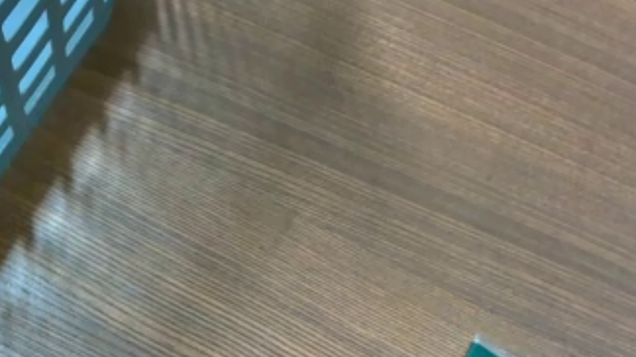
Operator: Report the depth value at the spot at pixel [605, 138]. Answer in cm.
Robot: 40.7 centimeters
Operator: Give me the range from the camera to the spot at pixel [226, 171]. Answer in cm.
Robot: 35.0 centimeters
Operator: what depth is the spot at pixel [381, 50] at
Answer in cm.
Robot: 39.9 centimeters
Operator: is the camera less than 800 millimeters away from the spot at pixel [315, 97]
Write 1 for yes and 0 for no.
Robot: 1
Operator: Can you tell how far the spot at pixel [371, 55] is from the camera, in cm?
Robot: 39.6 centimeters
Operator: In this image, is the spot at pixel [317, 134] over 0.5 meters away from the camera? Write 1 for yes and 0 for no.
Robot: 0
